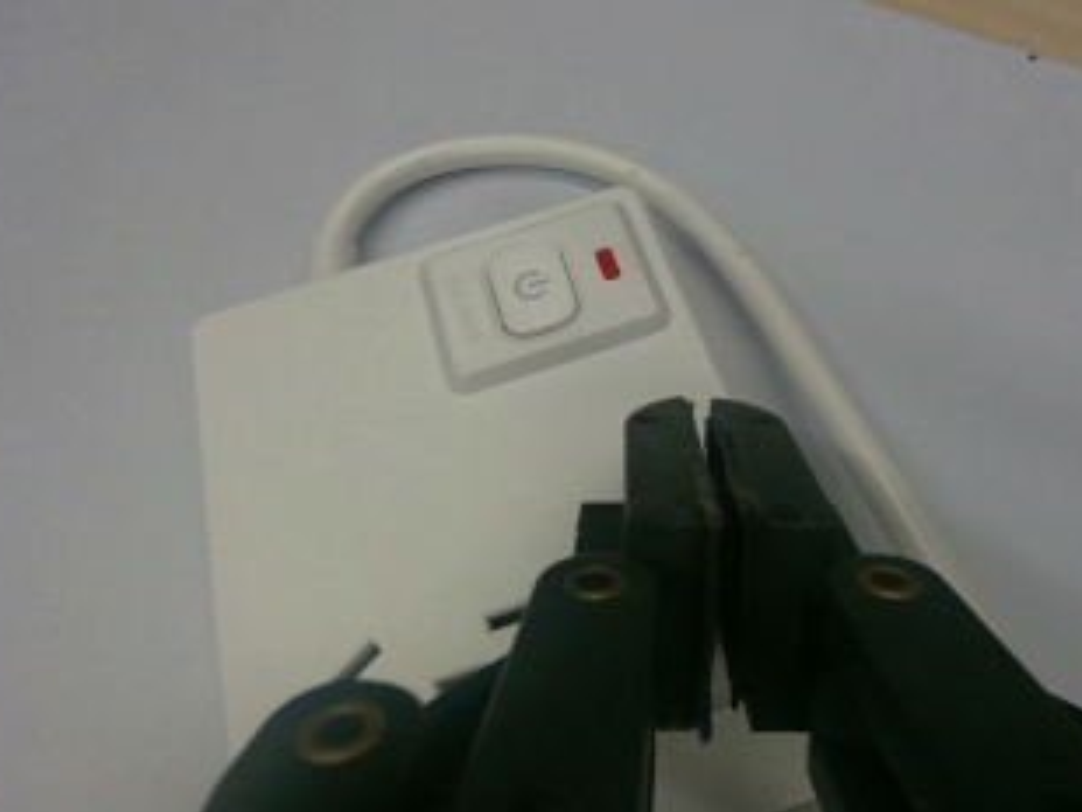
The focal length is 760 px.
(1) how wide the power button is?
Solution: Looks like 1.3 centimeters.
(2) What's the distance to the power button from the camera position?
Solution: The camera is 12.9 centimeters from the power button.
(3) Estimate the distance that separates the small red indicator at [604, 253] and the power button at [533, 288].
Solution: Around 1.4 centimeters.
